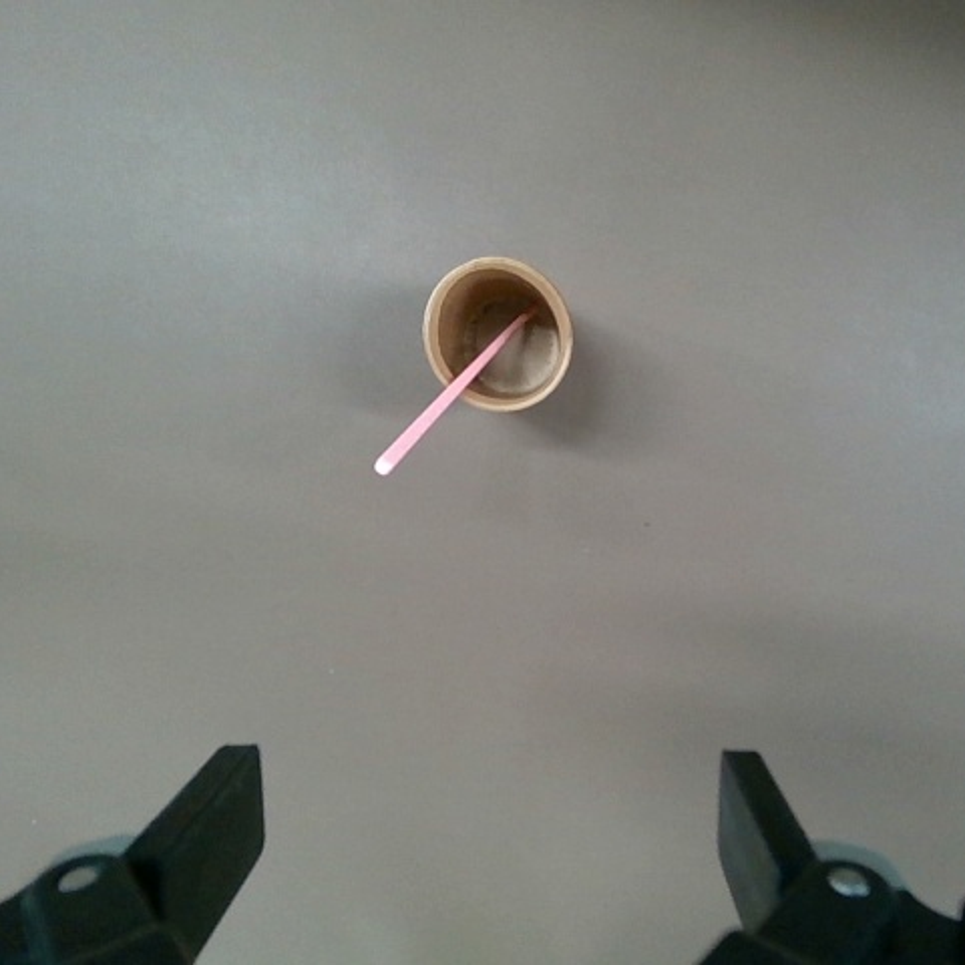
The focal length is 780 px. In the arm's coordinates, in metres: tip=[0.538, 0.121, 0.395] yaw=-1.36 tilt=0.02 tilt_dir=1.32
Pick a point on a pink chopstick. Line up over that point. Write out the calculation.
Pink chopstick: pixel (413, 433)
Spot straight below the gripper: (539, 508)
Error right in the picture ≈ -0.056 m
Error up in the picture ≈ 0.063 m
Picture right, in the arm's axes = (cos(yaw), sin(yaw)) = (cos(-1.36), sin(-1.36)) = (0.209, -0.978)
Picture up, in the arm's axes = (-sin(yaw), cos(yaw)) = (0.978, 0.209)
Move = error right × picture right + error up × picture up = -0.056 × (0.209, -0.978) + 0.063 × (0.978, 0.209) = (0.050, 0.068) m
Goal = tip + move = (0.538, 0.121) + (0.050, 0.068) = (0.588, 0.189) m
Distance to move = √(0.050² + 0.068²) = 0.084 m
Lined up before moving (within 0.02 m)? 0.084 ≥ 0.02, so no
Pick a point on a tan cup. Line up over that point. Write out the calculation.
Tan cup: pixel (475, 286)
Spot straight below the gripper: (539, 508)
Error right in the picture ≈ -0.033 m
Error up in the picture ≈ 0.145 m
Picture right, in the arm's axes = (cos(yaw), sin(yaw)) = (cos(-1.36), sin(-1.36)) = (0.209, -0.978)
Picture up, in the arm's axes = (-sin(yaw), cos(yaw)) = (0.978, 0.209)
Move = error right × picture right + error up × picture up = -0.033 × (0.209, -0.978) + 0.145 × (0.978, 0.209) = (0.135, 0.063) m
Goal = tip + move = (0.538, 0.121) + (0.135, 0.063) = (0.673, 0.184) m
Distance to move = √(0.135² + 0.063²) = 0.149 m
Lined up before moving (within 0.02 m)? 0.149 ≥ 0.02, so no
